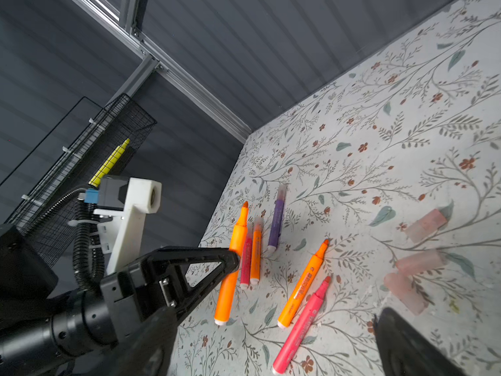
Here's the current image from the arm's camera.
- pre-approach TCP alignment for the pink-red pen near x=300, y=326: 1.0 inches to the right / 6.3 inches down
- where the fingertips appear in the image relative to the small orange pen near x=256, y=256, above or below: below
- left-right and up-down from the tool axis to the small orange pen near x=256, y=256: 1.7 inches to the left / 7.2 inches down
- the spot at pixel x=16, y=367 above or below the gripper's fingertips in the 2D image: below
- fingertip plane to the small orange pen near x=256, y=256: 9.7 inches
